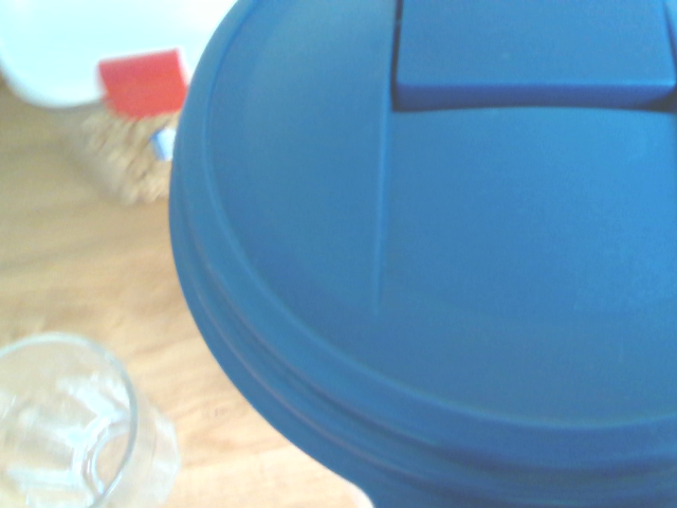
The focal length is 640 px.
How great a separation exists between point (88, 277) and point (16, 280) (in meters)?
0.049

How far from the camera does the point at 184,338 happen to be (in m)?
0.437

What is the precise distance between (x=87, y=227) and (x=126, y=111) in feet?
0.293

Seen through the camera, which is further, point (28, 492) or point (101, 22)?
point (101, 22)

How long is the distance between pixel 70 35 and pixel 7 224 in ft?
0.497

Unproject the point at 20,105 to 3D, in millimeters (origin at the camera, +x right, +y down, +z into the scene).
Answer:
(-246, -110, 499)

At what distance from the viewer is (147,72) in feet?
1.516

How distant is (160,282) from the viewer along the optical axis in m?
0.451

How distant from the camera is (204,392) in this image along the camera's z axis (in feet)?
1.392

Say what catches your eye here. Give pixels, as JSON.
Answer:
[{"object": "drinking glass", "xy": [63, 423]}, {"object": "dark blue lid", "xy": [444, 232]}]

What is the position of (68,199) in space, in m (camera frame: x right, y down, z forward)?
(-0.199, -0.036, 0.473)

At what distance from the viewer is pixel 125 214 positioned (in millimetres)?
469

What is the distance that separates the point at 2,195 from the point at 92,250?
0.269 ft

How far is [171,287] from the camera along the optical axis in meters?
0.449

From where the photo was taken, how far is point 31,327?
440mm

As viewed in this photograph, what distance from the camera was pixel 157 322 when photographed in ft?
1.447
